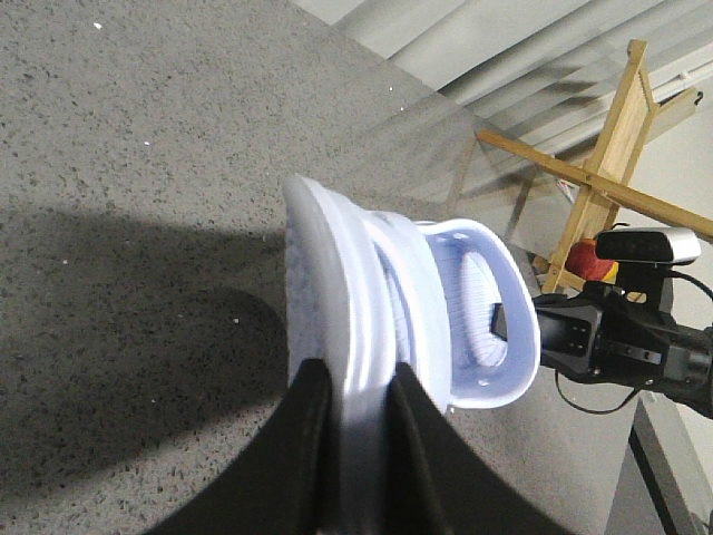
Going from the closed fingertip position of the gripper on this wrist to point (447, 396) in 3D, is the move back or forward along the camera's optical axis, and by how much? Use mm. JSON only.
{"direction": "forward", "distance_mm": 43}

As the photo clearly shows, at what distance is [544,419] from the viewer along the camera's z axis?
67.4 cm

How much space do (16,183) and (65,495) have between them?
123 mm

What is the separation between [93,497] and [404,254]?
152mm

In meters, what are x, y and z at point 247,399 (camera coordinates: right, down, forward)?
(-0.057, 0.080, 0.287)

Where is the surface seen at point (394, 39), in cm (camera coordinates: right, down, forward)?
(4.4, -24.1, 64.5)

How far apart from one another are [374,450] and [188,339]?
0.623 feet

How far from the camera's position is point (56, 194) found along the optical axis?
24.0 centimetres

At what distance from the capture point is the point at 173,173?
0.302m

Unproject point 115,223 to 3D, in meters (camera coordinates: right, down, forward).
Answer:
(-0.113, -0.010, 0.259)

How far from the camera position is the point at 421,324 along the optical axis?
6.03 inches

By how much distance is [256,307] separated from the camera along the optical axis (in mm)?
319

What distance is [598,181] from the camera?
0.847m

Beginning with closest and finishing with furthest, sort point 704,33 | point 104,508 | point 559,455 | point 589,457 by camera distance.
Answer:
point 104,508 < point 559,455 < point 589,457 < point 704,33

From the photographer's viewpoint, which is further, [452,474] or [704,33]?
[704,33]

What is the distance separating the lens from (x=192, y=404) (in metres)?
0.258

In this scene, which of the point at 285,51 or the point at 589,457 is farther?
the point at 589,457

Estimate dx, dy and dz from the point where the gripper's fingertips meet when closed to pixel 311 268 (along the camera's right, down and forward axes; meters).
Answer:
(-0.010, -0.028, 0.011)

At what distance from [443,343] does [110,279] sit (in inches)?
6.30

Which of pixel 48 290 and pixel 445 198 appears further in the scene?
pixel 445 198

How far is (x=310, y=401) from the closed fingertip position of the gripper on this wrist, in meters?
0.026

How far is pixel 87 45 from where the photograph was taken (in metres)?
0.286

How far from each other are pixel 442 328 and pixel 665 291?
0.319 meters

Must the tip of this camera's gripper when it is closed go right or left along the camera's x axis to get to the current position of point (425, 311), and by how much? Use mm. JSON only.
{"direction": "right", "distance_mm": 20}

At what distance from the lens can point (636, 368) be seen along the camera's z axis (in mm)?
363

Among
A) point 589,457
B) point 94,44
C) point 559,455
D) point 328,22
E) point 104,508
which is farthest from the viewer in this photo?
point 589,457

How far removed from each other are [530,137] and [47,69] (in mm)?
1171
